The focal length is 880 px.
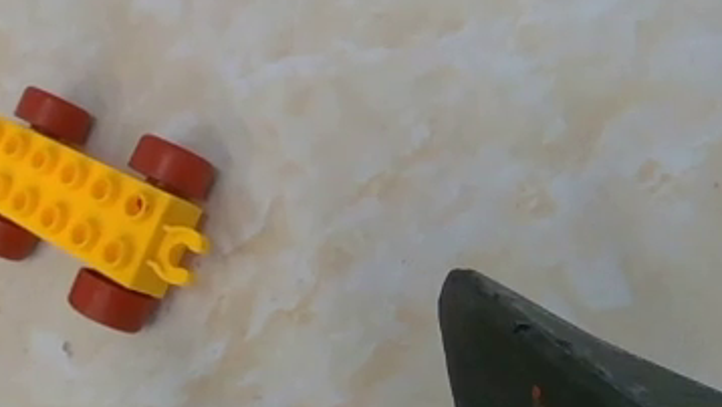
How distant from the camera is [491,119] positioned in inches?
10.27

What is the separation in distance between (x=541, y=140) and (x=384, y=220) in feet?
0.164

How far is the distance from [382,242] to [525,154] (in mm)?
48

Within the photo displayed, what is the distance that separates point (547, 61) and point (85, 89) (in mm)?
175

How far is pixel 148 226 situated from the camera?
10.43 inches

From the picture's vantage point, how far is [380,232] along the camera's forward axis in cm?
26.5

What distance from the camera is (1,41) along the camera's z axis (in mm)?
360

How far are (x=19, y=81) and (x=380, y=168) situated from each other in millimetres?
172

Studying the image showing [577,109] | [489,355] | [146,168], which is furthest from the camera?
[146,168]

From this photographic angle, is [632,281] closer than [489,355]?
No

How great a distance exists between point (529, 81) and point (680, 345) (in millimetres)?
81

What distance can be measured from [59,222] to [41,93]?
0.183 feet

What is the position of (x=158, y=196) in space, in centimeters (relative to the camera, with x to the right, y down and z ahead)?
(-6.3, -0.2, 26.7)

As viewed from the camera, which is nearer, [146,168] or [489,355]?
[489,355]

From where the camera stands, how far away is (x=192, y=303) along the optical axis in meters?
0.286

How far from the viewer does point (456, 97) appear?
0.267m

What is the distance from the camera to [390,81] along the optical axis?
10.92 inches

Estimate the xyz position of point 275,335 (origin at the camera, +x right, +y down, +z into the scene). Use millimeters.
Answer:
(-27, 41, 270)

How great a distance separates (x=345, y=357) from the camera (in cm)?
26.0

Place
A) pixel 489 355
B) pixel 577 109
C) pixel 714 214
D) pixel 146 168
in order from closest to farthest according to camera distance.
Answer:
pixel 489 355, pixel 714 214, pixel 577 109, pixel 146 168

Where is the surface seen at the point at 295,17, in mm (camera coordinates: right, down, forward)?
(-23, -64, 298)

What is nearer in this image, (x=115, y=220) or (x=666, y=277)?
(x=666, y=277)

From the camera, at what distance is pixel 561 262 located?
9.57 inches
